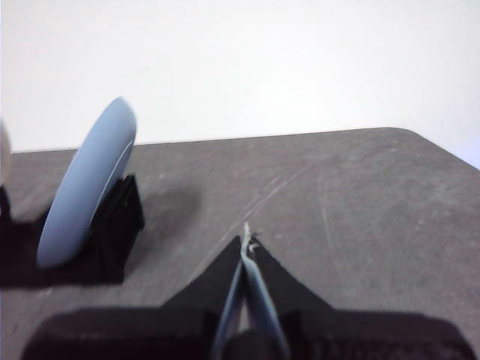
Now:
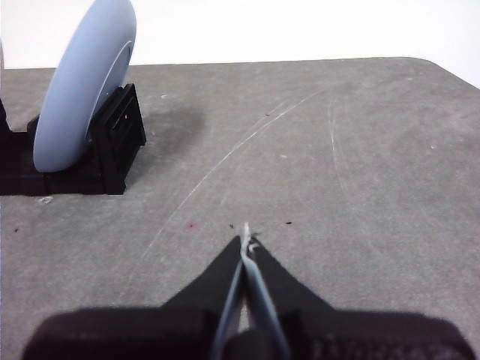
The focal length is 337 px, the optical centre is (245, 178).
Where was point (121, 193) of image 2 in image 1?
[120, 283]
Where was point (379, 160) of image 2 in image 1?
[370, 238]
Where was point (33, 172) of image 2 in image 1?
[35, 269]
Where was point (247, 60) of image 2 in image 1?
[240, 136]
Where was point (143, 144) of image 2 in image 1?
[142, 228]
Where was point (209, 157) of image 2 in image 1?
[206, 239]
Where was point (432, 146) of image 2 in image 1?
[420, 221]
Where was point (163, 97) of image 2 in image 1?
[161, 177]
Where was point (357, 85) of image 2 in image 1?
[344, 159]
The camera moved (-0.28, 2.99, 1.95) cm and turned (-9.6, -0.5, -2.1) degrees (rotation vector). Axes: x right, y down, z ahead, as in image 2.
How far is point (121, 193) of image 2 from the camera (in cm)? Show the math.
Same point in image 1: (120, 283)
Lens distortion: small
Corrected for the turn = (120, 283) rotated by (9.6, 0.5, 2.1) degrees = (125, 219)
Disparity in y = 219 - 193 = 26 px
Pixels from centre = 219 - 178 = 41 px
Depth = (focal length * move down - pixels from centre * move ahead) / disparity = (337 * 2.99 - 41 * 1.95) / 26 = (1007.63 - 79.95) / 26 = 927.68 / 26 = 35.7 cm
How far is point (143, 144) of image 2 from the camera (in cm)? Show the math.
Same point in image 1: (142, 228)
Lens distortion: small
Corrected for the turn = (142, 228) rotated by (9.6, 0.5, 2.1) degrees = (145, 167)
Disparity in y = 167 - 144 = 23 px
Pixels from centre = 167 - 178 = -11 px
Depth = (focal length * move down - pixels from centre * move ahead) / disparity = (337 * 2.99 - (-11) * 1.95) / 23 = (1007.63 - (-21.45)) / 23 = 1029.08 / 23 = 44.7 cm
